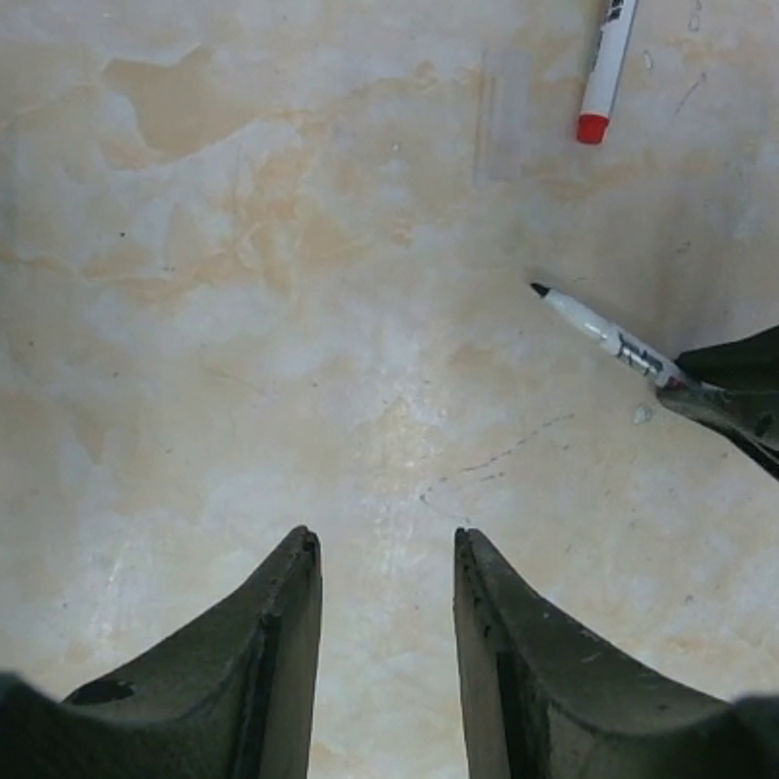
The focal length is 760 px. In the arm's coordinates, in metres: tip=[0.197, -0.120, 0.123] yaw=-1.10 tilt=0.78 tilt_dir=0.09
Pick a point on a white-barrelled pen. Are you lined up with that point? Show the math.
White-barrelled pen: pixel (605, 333)
Where the gripper would land if lowered vertically: (277, 459)
Offset right in the image ≈ 0.121 m
Offset up in the image ≈ 0.040 m
Image right, in the arm's axes = (cos(yaw), sin(yaw)) = (cos(-1.10), sin(-1.10)) = (0.454, -0.891)
Image up, in the arm's axes = (-sin(yaw), cos(yaw)) = (0.891, 0.454)
Move = offset right * image right + offset up * image up = 0.121 * (0.454, -0.891) + 0.040 * (0.891, 0.454) = (0.091, -0.090) m
Target = tip + move = (0.197, -0.120) + (0.091, -0.090) = (0.288, -0.210) m
Length of the move = sqrt(0.091^2 + (-0.090)^2) = 0.128 m
Lined up (within 0.02 m)? 0.128 >= 0.02, so no
